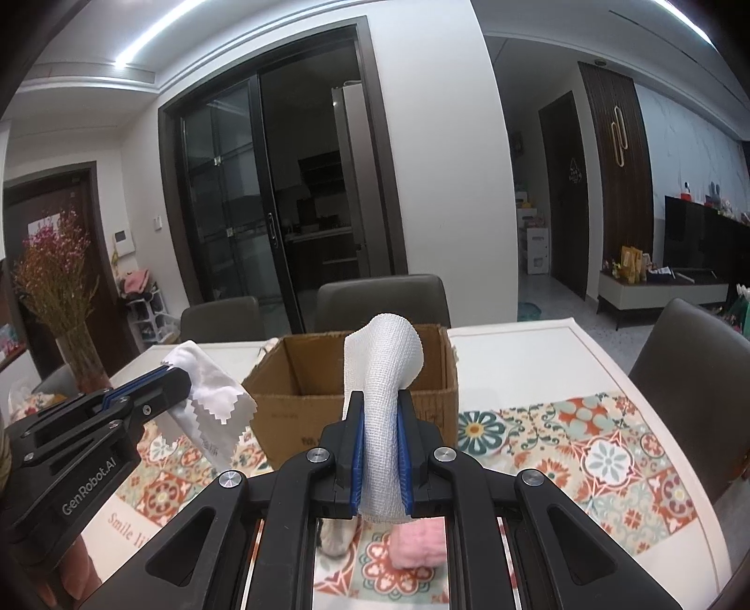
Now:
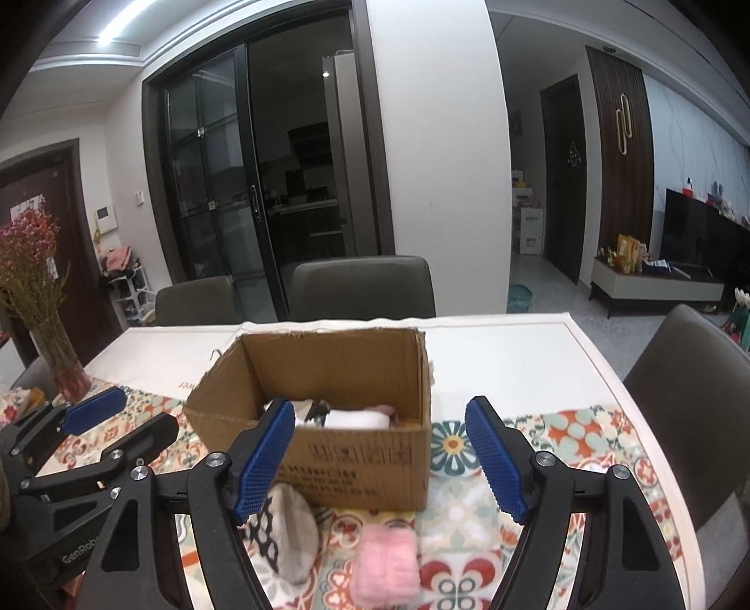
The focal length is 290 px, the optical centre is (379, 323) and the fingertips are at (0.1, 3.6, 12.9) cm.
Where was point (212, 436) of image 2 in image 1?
[264, 416]
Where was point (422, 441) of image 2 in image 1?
[452, 402]
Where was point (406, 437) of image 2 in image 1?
[440, 399]
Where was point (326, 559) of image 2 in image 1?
[365, 533]
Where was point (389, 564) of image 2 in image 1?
[427, 524]
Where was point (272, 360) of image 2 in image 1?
[311, 359]
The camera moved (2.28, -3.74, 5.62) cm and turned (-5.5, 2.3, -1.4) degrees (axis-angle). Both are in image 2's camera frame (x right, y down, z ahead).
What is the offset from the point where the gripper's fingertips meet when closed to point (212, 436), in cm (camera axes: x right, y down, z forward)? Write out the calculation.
Match in image 1: (264, 416)
Lens distortion: too large to triangulate
Depth by eye ≈ 23.0 cm
Right of the camera ≈ -16.2 cm
Down from the camera ≈ 10.9 cm
From the fingertips = (right, down, depth) − fingertips = (-16.2, 10.9, 23.0) − (0.1, 3.6, 12.9) = (-16.3, 7.3, 10.1) cm
Between the fingers? no
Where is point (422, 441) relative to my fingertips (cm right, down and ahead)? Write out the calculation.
Match in image 1: (452, 402)
Lens distortion: small
With the camera's turn undone = (452, 402) rotated by (5.5, -2.3, 1.4) degrees = (437, 374)
Parallax in y = 374 − 441 = -67 px
Pixels from centre = 374 − 323 = 51 px
Depth = (focal length × move down − pixels from centre × move ahead) ÷ parallax = (290 × (-3.74) − 51 × 5.62) ÷ (-67) = (-1084.6 − 286.62) ÷ (-67) = -1371.22 ÷ (-67) = 20.5 cm
Right of the camera ≈ 3.2 cm
Down from the camera ≈ 8.9 cm
From the fingertips = (right, down, depth) − fingertips = (3.2, 8.9, 20.5) − (0.1, 3.6, 12.9) = (3.1, 5.3, 7.6) cm
Between the fingers? no
